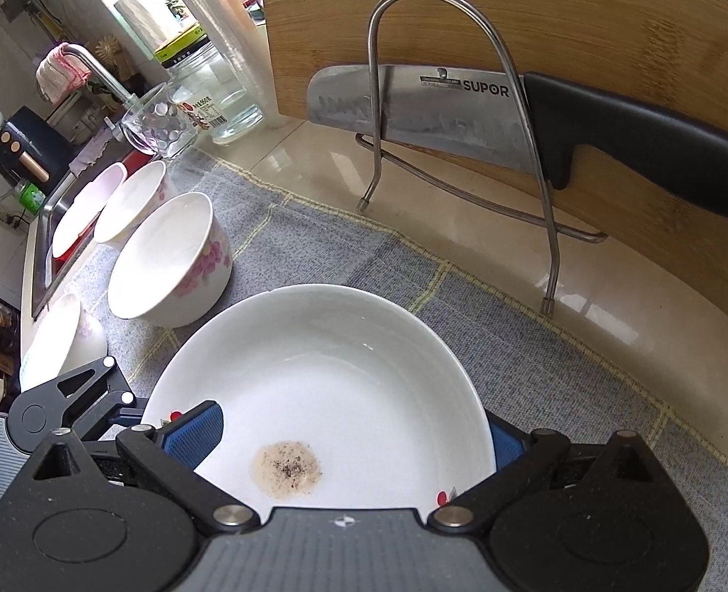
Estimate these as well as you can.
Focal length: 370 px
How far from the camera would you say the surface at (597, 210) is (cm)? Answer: 13.2 cm
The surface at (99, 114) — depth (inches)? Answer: 35.2 in
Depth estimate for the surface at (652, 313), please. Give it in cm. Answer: 15.6 cm
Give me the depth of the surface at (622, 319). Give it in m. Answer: 0.161 m
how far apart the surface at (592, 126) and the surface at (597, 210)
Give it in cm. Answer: 4.2 cm
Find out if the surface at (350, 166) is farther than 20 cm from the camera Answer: Yes
